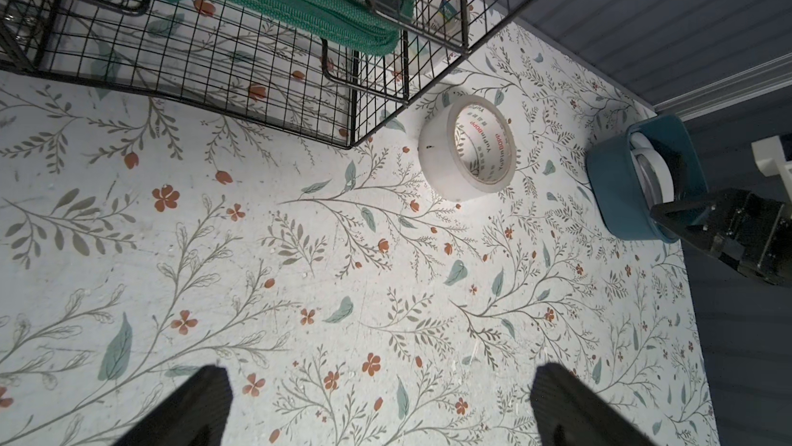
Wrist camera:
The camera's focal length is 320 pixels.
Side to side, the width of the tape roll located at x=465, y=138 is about 4.1 inches.
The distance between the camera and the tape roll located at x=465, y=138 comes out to 14.8 inches.
